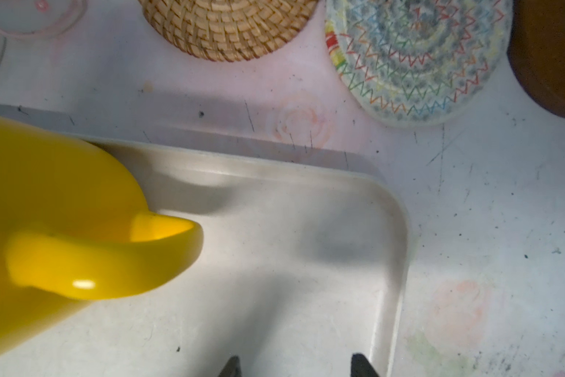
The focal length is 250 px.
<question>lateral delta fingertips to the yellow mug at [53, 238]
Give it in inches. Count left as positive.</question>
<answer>2.5</answer>
